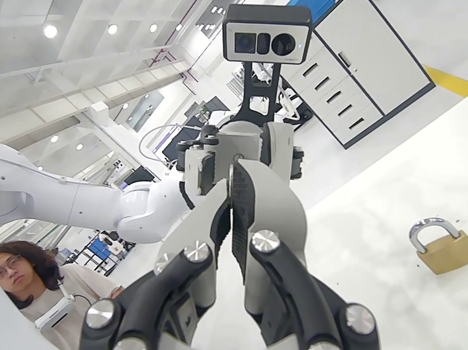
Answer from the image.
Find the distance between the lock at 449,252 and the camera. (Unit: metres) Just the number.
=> 0.233
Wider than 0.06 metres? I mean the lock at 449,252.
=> No
